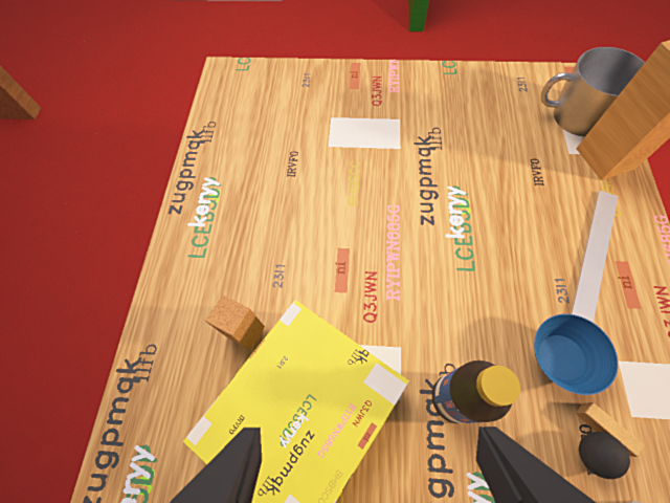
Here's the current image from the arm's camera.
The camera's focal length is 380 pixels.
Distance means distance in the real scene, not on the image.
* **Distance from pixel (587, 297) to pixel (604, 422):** 6 in
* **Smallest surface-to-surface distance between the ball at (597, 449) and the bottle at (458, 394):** 4 in
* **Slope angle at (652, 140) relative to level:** 90°
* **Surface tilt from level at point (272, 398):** 0°
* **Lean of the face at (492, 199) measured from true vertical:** 90°
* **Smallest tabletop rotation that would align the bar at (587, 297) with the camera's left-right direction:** 65°
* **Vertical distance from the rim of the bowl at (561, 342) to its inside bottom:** 1 in
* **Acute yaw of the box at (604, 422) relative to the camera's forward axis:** 40°
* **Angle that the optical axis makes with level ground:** 65°
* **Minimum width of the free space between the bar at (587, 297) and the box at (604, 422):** 3 in
